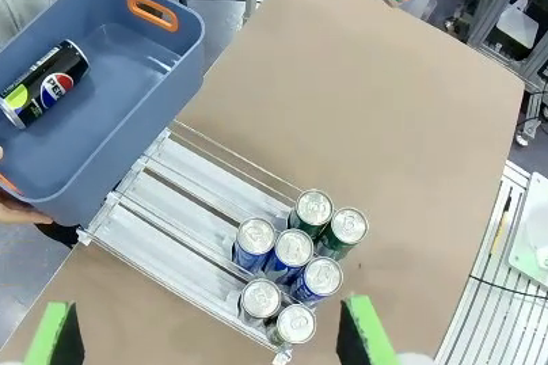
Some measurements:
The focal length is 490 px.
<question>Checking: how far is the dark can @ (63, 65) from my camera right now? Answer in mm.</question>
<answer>557 mm</answer>
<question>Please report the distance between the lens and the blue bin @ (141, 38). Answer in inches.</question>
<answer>25.1 in</answer>
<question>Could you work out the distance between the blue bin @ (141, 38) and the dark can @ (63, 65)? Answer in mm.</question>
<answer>126 mm</answer>
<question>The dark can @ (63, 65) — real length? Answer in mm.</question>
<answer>117 mm</answer>
